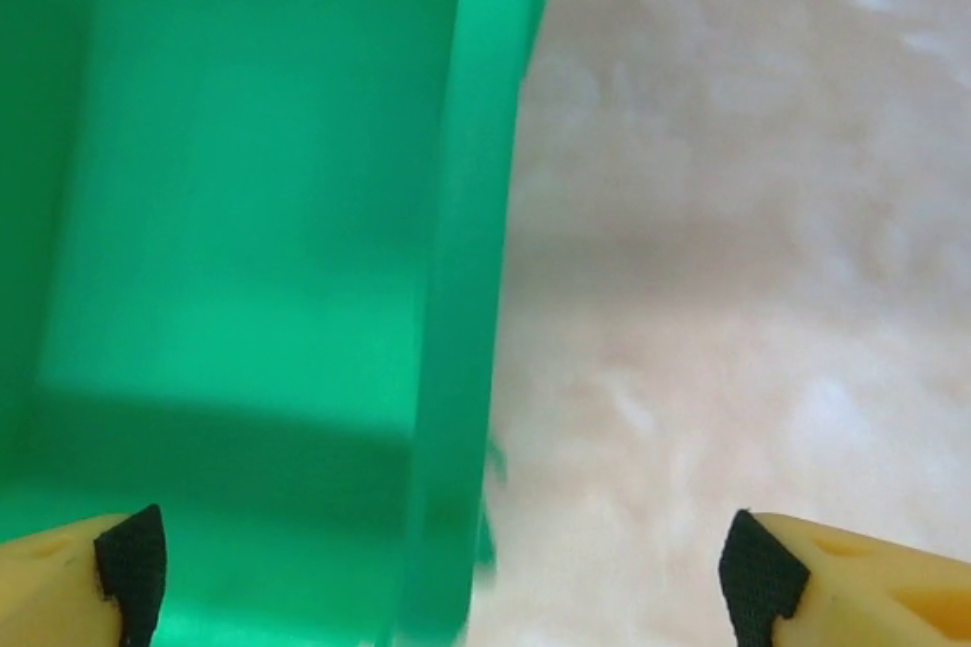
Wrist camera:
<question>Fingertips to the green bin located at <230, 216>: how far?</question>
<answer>11.3 cm</answer>
